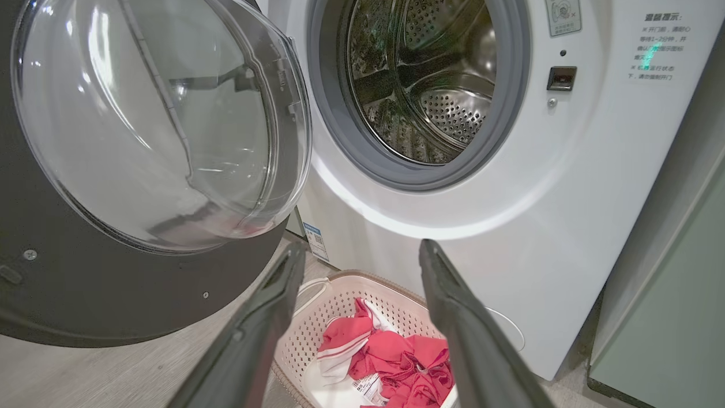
Of the point at 583,371 and the point at 507,176, the more remote from the camera is the point at 583,371.
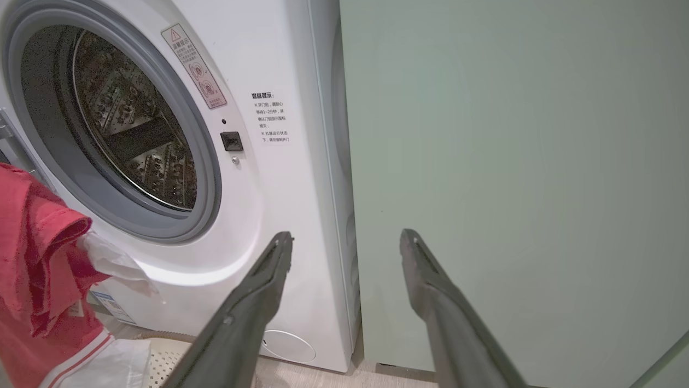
Of the point at 333,377 and the point at 207,208, the more remote from the camera is the point at 333,377.
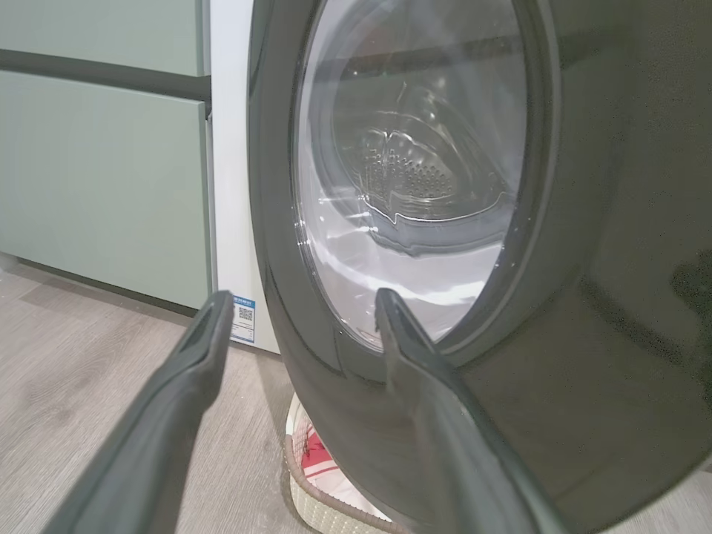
Of the point at 295,488 and the point at 63,315, the more remote from the camera is the point at 63,315.
